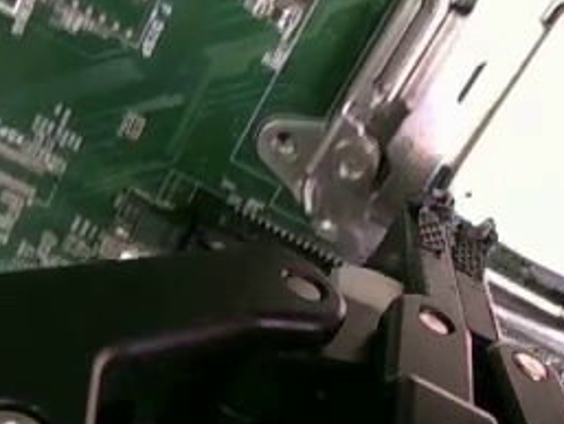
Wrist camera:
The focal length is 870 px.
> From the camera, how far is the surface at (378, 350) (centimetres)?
Approx. 11.3 centimetres
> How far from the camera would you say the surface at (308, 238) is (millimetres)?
Approx. 171 millimetres
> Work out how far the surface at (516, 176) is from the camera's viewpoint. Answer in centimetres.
Approx. 15.4 centimetres
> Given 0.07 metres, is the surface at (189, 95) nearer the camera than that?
No
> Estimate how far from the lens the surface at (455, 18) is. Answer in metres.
Approx. 0.146 metres
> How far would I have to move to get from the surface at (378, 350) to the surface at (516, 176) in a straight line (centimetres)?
Approx. 5.6 centimetres
